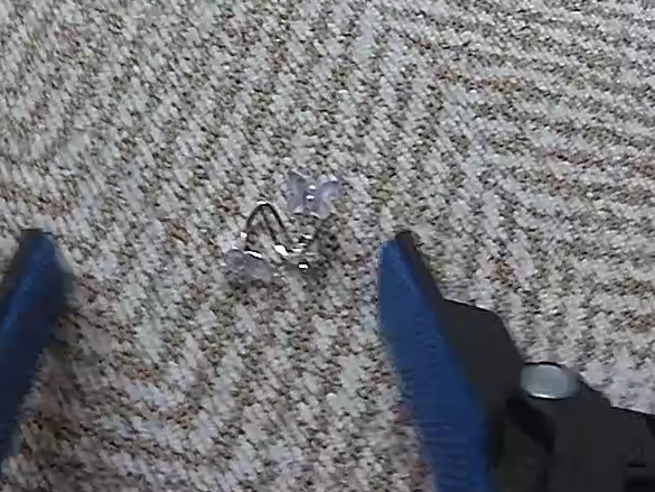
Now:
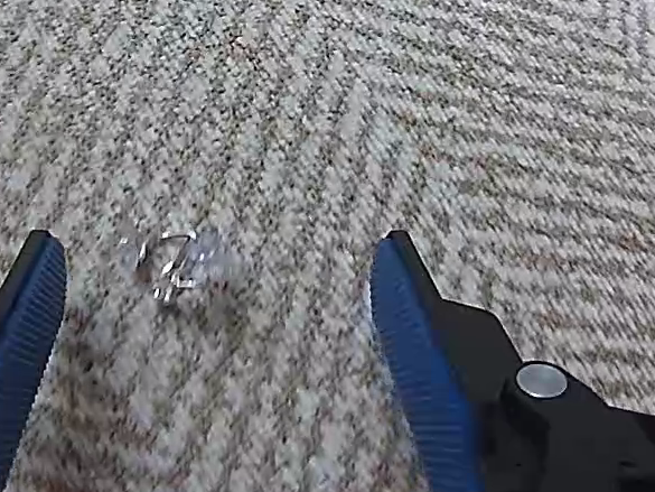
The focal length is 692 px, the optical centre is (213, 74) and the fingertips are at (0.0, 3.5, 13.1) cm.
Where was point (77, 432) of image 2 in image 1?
[81, 365]
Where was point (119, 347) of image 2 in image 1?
[124, 276]
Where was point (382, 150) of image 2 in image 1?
[396, 73]
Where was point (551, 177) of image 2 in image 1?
[571, 103]
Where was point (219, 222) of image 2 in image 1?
[229, 146]
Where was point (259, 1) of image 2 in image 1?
out of view
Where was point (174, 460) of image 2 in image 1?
[183, 395]
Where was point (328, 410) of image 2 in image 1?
[346, 341]
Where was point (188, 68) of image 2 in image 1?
out of view
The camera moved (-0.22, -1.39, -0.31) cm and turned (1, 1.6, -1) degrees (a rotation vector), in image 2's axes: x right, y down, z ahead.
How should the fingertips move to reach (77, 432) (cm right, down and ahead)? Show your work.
Match in image 1: (81, 365)
Lens distortion: too large to triangulate
Depth by eye ≈ 11.9 cm
Right of the camera ≈ -2.6 cm
Down from the camera ≈ 6.9 cm
Offset = (right, down, depth) - fingertips = (-2.6, 6.9, 11.9) - (0.0, 3.5, 13.1) = (-2.6, 3.4, -1.2) cm
Is that point where the fingertips would close? no
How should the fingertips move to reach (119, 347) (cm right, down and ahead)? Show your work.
Match in image 1: (124, 276)
Lens distortion: too large to triangulate
Depth by eye ≈ 12.7 cm
Right of the camera ≈ -1.9 cm
Down from the camera ≈ 5.4 cm
Offset = (right, down, depth) - fingertips = (-1.9, 5.4, 12.7) - (0.0, 3.5, 13.1) = (-1.9, 1.9, -0.4) cm
Is that point where the fingertips would close? maybe
